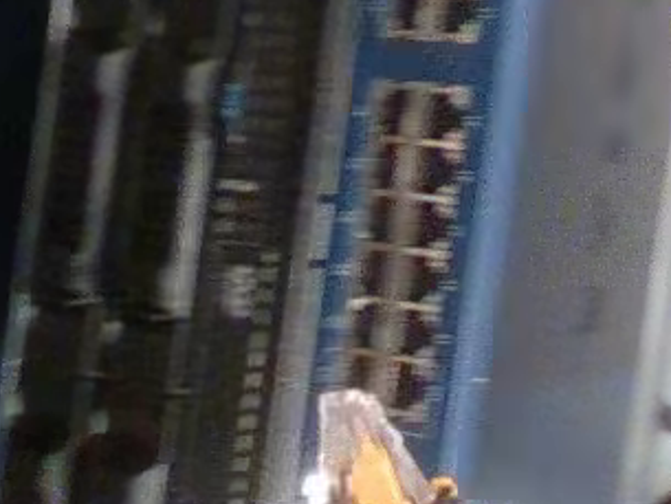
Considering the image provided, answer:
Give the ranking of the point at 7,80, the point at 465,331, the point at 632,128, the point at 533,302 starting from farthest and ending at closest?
the point at 7,80 > the point at 632,128 > the point at 533,302 > the point at 465,331

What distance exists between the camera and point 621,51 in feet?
1.420

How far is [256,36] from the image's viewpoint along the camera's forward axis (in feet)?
1.159

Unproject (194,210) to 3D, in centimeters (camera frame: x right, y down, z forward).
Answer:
(-3.7, -1.1, 35.8)

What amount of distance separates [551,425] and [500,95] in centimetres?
12.8

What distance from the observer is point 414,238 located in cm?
34.6

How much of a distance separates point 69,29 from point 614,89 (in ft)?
0.566

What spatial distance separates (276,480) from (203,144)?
0.091 metres

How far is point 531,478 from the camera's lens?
411mm

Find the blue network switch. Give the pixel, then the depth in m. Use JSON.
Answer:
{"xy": [564, 166], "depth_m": 0.394}

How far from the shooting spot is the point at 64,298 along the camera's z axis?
0.380 m

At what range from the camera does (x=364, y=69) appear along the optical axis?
0.352m

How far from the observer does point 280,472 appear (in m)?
0.351

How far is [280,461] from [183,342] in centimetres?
4.1

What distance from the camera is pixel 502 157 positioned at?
34.1 cm

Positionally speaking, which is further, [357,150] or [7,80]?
[7,80]

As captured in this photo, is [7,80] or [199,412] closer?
[199,412]

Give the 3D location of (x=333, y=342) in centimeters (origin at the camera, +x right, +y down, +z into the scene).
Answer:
(-0.1, 2.4, 35.4)
